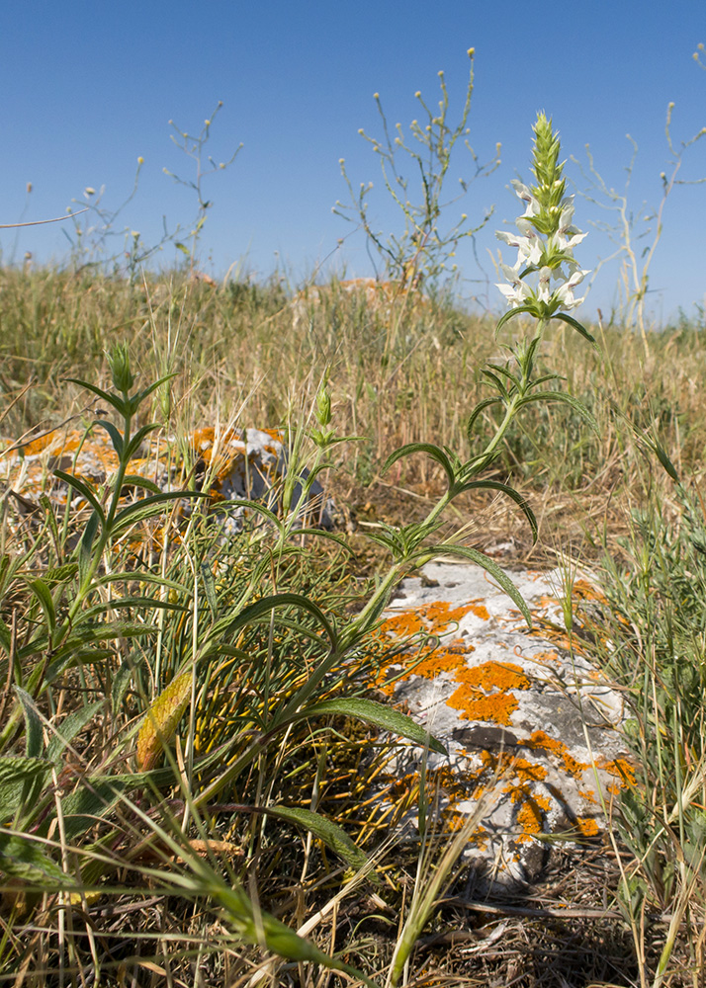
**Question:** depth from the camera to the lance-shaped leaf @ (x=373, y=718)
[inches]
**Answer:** 15.3 inches.

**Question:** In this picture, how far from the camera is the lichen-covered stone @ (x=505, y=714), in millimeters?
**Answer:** 545 millimeters.

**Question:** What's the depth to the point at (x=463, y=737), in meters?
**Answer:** 0.534 meters.

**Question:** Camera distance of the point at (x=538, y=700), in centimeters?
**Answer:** 56.4 centimeters.

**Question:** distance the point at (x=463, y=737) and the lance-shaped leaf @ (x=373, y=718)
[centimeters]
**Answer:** 16.7 centimeters.

